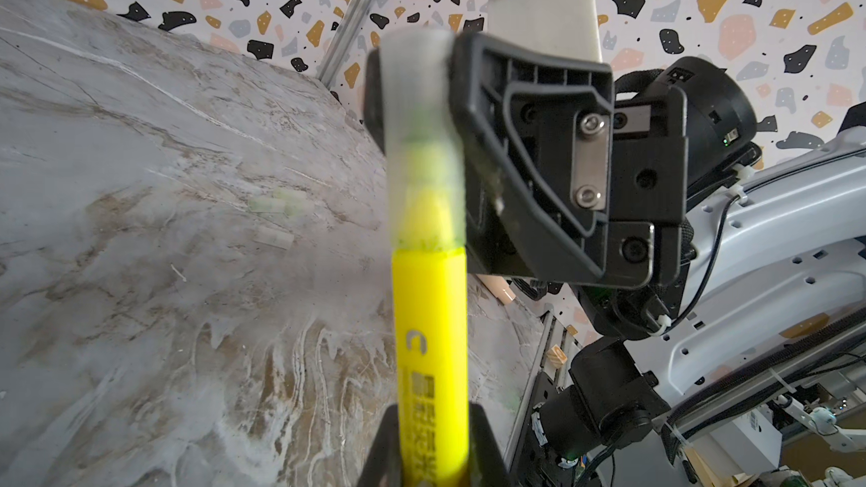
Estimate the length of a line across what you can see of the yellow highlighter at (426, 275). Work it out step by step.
Actual span ≈ 1.4 cm
Opposite edges: (392, 277), (465, 273)
Apparent span = √((465 - 392)² + (277 - 273)²) = 73 px
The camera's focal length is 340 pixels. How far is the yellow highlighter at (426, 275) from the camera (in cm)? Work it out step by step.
Depth = focal length · actual span / apparent span = 340 · 1.4 / 73 = 6.5 cm
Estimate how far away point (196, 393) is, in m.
0.225
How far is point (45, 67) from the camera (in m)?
0.323
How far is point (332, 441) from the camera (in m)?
0.259
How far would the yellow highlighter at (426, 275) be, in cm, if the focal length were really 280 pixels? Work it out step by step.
Depth = focal length · actual span / apparent span = 280 · 1.4 / 73 = 5.4 cm
